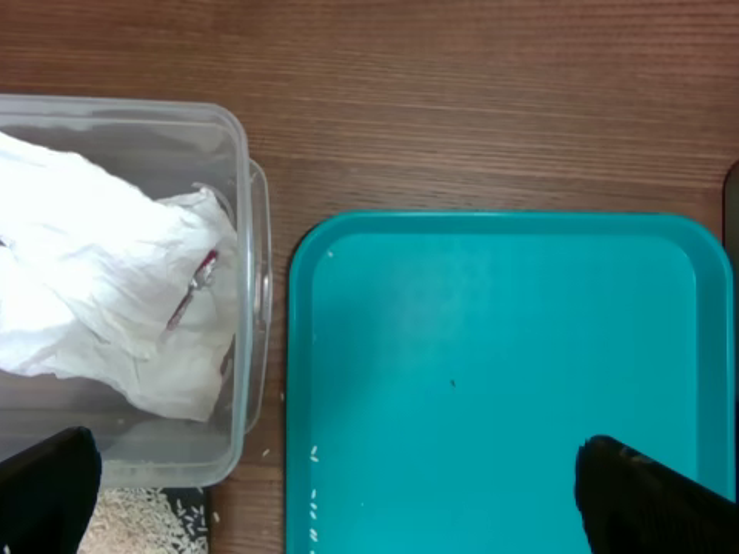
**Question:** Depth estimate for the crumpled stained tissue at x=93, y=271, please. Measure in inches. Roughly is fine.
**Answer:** 11

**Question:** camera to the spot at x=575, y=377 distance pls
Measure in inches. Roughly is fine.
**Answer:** 14

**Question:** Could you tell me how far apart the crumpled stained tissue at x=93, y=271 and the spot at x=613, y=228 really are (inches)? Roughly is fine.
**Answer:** 13

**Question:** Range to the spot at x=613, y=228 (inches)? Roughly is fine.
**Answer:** 14

